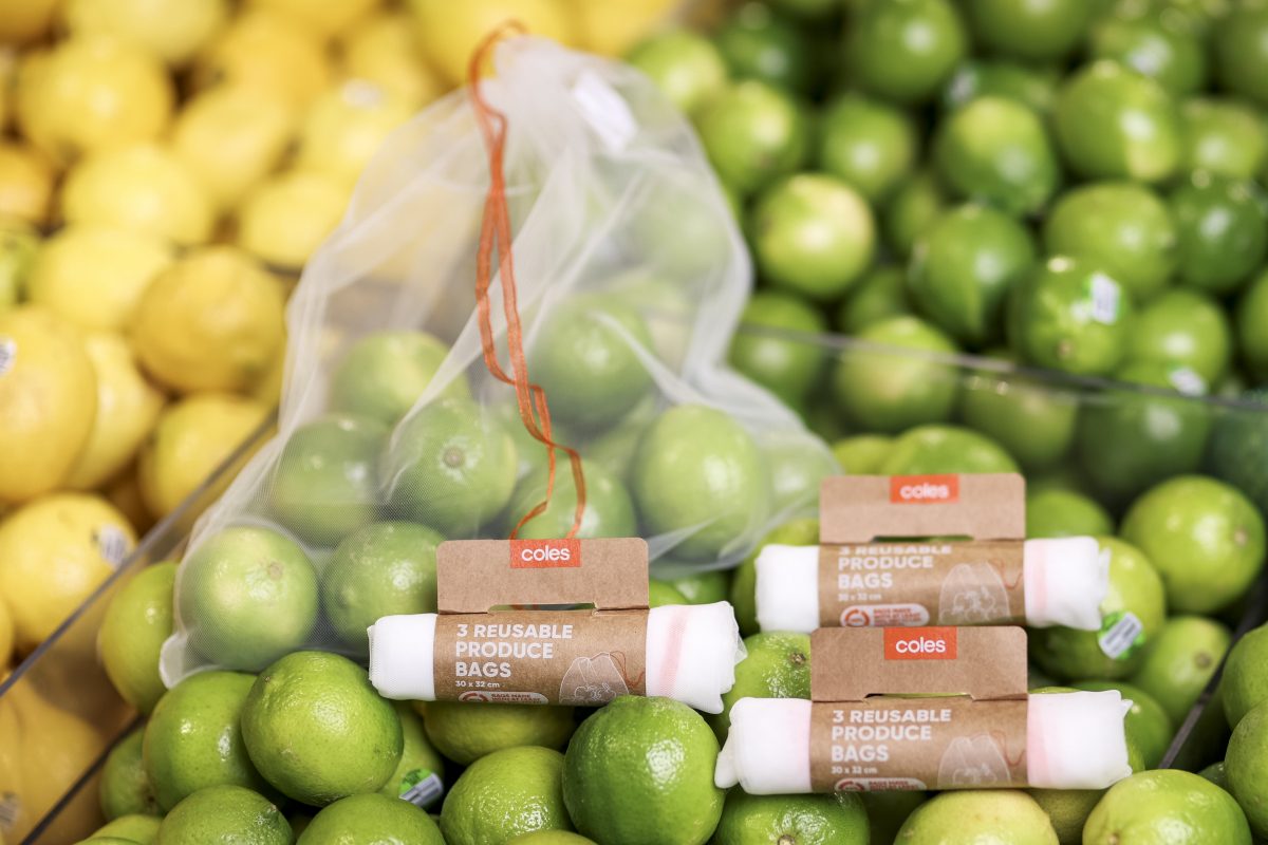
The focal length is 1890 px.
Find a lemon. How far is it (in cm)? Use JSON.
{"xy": [114, 412], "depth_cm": 79.9}
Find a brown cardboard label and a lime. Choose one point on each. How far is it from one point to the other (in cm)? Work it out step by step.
Brown cardboard label: at (917, 744), depth ≈ 60.7 cm
Lime: at (319, 729), depth ≈ 61.9 cm
Difference across the image ≈ 19.4 cm
Depth difference = 61.9 - 60.7 = 1.2 cm
Total distance = √(difference across the image² + depth difference²) = √(19.4² + 1.2²) = 19.4 cm
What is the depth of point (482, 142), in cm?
78.5
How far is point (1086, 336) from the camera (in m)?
0.803
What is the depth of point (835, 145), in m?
0.951
